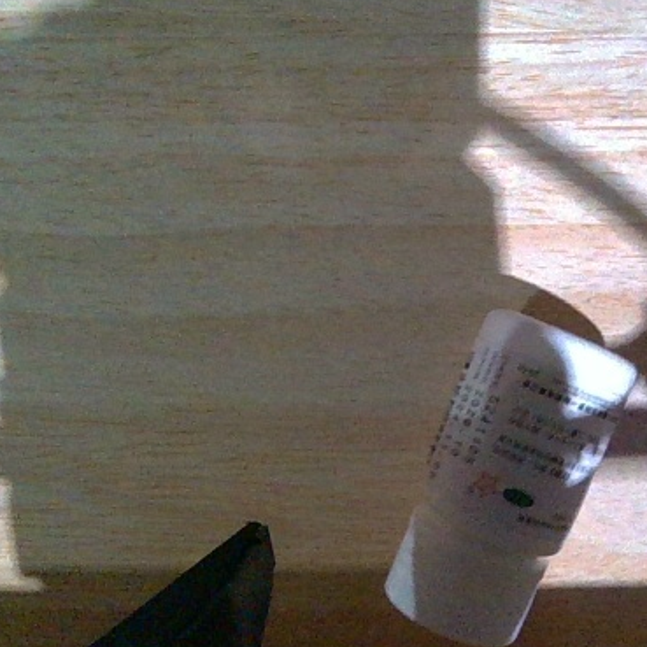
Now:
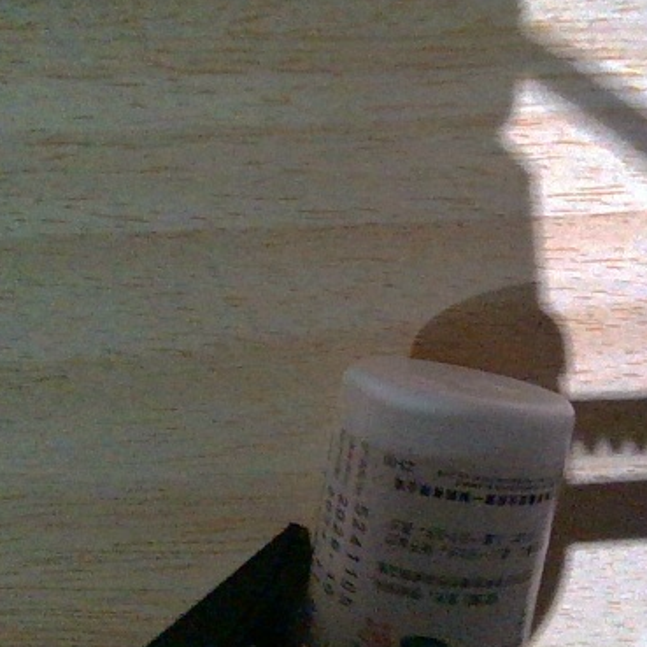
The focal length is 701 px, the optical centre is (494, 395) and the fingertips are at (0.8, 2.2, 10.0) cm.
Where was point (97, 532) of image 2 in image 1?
[264, 439]
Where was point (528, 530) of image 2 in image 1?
[599, 434]
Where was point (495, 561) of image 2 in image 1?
[574, 450]
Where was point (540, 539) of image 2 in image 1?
[602, 444]
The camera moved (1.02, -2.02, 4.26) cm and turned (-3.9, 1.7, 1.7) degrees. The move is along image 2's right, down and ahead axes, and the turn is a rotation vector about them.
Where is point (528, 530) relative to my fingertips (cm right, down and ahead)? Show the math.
Same point in image 1: (599, 434)
Lens distortion: small
With the camera's turn undone = (599, 434) rotated by (3.9, -1.7, -1.7) degrees = (578, 383)
Parallax in y = 383 - 530 = -147 px
Pixels from centre = 383 - 395 = -12 px
Depth = (focal length * move down - pixels from centre * move ahead) / parallax = (701 * (-2.02) - (-12) * 4.26) / (-147) = (-1416.02 - (-51.12)) / (-147) = -1364.9 / (-147) = 9.3 cm
Right of the camera = (x - centre x) * depth / focal length = (528 - 494) * 9.3 / 701 = 0.5 cm
Down from the camera = (y - centre y) * depth / focal length = (530 - 395) * 9.3 / 701 = 1.8 cm
From the fingertips = (right, down, depth) - fingertips = (0.5, 1.8, 9.3) - (0.8, 2.2, 10.0) = (-0.3, -0.4, -0.7) cm
Between the fingers? yes
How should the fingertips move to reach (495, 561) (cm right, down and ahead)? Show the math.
Same point in image 1: (574, 450)
Lens distortion: small
With the camera's turn undone = (574, 450) rotated by (3.9, -1.7, -1.7) degrees = (554, 400)
Parallax in y = 400 - 561 = -161 px
Pixels from centre = 400 - 395 = 5 px
Depth = (focal length * move down - pixels from centre * move ahead) / parallax = (701 * (-2.02) - 5 * 4.26) / (-161) = (-1416.02 - 21.3) / (-161) = -1437.32 / (-161) = 8.9 cm
Right of the camera = (x - centre x) * depth / focal length = (495 - 494) * 8.9 / 701 = 0.0 cm
Down from the camera = (y - centre y) * depth / focal length = (561 - 395) * 8.9 / 701 = 2.1 cm
From the fingertips = (right, down, depth) - fingertips = (0.0, 2.1, 8.9) - (0.8, 2.2, 10.0) = (-0.8, -0.1, -1.1) cm
Between the fingers? yes
